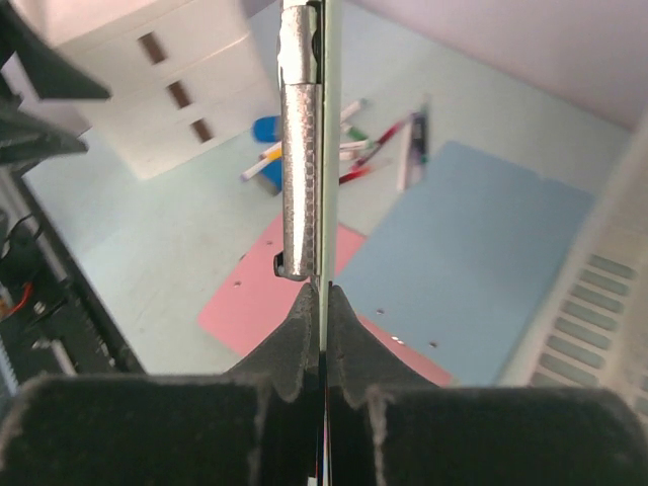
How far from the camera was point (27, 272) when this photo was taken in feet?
2.133

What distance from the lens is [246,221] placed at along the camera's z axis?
65.1 centimetres

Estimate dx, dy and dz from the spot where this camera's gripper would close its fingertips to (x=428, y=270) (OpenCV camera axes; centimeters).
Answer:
(13.3, 1.8, 40.0)

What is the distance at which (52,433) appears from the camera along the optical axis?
3.1cm

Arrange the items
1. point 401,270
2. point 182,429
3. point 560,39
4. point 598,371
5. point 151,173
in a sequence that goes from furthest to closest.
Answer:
1. point 151,173
2. point 560,39
3. point 401,270
4. point 598,371
5. point 182,429

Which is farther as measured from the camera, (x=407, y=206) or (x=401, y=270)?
(x=407, y=206)

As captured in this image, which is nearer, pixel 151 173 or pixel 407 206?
pixel 407 206

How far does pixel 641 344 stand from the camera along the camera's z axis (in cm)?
46.3

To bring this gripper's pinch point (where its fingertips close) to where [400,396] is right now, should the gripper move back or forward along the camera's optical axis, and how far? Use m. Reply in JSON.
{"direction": "back", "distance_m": 0.117}

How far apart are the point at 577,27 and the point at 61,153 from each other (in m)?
0.641

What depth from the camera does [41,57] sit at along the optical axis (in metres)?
0.437

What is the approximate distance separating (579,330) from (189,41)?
60.7 cm

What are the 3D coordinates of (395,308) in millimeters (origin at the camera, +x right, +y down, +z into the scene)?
(87, 79, 530)

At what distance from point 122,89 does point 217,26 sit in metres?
0.157

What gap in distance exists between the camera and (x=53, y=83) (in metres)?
0.457

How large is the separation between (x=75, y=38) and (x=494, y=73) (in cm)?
61.2

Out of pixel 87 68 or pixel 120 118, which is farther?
pixel 120 118

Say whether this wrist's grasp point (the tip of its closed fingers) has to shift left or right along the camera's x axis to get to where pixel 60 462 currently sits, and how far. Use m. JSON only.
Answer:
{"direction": "left", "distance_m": 0.018}

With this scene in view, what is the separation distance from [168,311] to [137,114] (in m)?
0.291

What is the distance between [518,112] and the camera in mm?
657

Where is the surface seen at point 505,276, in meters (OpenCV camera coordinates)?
(0.221, 0.041, 0.527)

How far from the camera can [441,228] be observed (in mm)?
578

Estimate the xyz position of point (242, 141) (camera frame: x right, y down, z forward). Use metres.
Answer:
(-0.137, -0.172, 0.740)

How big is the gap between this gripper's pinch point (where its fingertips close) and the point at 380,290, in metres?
0.404

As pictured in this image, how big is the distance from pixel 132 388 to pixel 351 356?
0.057 meters

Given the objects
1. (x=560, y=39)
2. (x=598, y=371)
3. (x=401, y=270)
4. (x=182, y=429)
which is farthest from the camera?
(x=560, y=39)

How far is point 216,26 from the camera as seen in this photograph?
59.4 centimetres
